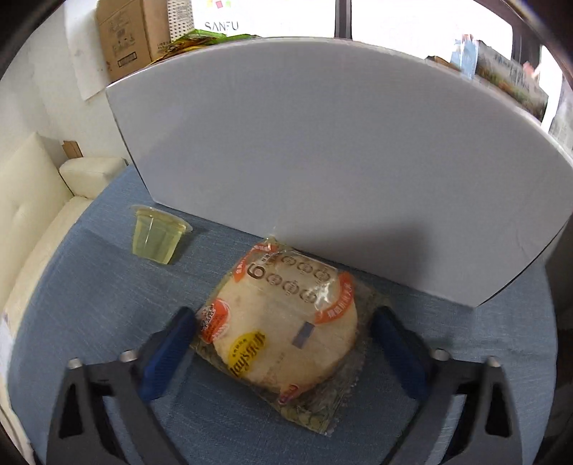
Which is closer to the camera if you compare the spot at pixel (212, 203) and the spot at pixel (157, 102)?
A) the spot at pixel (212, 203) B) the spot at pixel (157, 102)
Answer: B)
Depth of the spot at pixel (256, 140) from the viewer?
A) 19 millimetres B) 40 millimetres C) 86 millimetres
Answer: C)
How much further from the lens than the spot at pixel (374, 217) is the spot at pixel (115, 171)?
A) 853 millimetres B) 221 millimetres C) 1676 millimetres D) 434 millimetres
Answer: D)
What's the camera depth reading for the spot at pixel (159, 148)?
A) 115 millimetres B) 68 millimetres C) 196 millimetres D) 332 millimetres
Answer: A)
